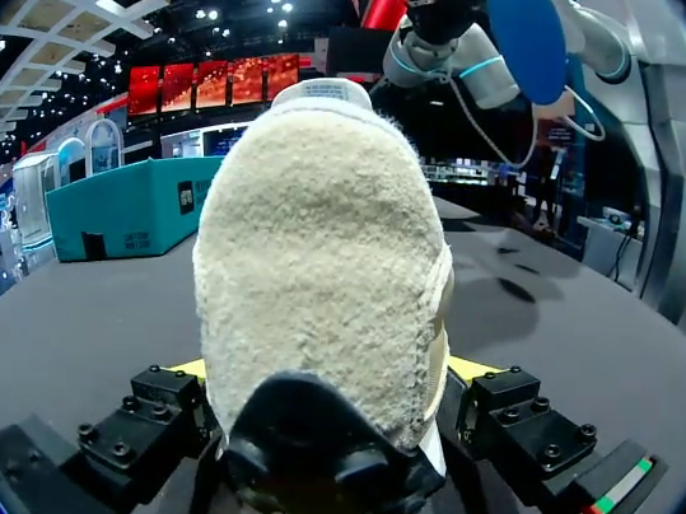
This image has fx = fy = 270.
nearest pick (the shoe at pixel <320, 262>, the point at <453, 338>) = The shoe at pixel <320, 262>.
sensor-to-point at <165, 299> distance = 8 inches.
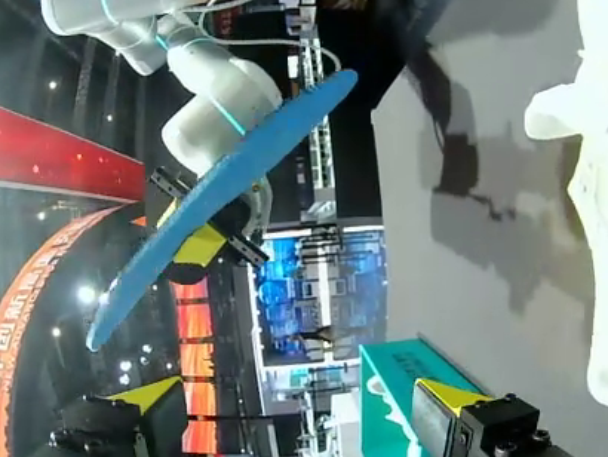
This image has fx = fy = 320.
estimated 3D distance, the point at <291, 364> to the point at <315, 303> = 53 inches.
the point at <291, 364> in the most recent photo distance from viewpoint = 229 inches.
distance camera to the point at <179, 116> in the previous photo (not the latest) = 159 inches.
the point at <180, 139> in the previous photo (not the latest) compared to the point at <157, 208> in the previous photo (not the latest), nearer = The point at <157, 208> in the previous photo (not the latest).
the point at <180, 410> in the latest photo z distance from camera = 4 inches.
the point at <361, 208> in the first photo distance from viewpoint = 2 inches.
